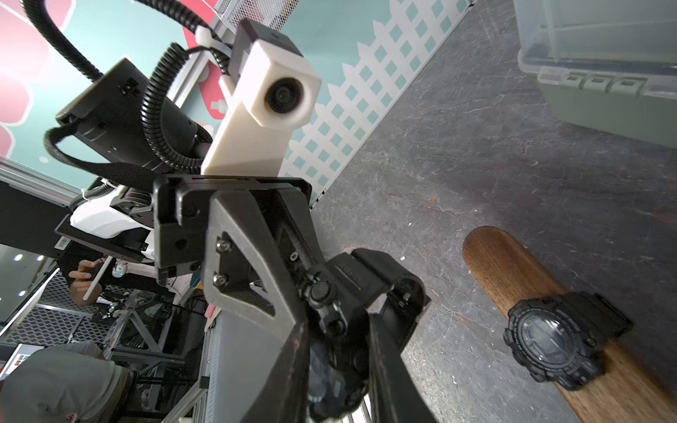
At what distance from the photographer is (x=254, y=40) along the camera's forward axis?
0.115 m

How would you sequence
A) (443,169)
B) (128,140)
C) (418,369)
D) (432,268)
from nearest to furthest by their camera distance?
(128,140)
(418,369)
(432,268)
(443,169)

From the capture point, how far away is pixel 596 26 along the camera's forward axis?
199 millimetres

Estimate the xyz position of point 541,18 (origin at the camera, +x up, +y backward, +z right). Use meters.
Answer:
(0.165, -0.224, 0.198)

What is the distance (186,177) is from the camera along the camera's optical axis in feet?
0.453

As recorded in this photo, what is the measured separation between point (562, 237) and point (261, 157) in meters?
0.335

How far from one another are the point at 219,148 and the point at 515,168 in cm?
38.7

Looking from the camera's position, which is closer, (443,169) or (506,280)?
(506,280)

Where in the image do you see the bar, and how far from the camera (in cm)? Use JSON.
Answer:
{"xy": [502, 263], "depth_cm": 22.4}

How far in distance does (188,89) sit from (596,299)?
28.32 inches

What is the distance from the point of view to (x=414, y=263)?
1.277ft

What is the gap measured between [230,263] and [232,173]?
2.05 inches

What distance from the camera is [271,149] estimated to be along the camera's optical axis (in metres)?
0.151

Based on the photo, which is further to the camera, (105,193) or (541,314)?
(105,193)

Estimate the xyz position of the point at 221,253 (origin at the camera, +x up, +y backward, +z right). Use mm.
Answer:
(-25, -132, -62)

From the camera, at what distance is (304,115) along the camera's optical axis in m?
0.126

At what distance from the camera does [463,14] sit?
638 millimetres

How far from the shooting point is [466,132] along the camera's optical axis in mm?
433
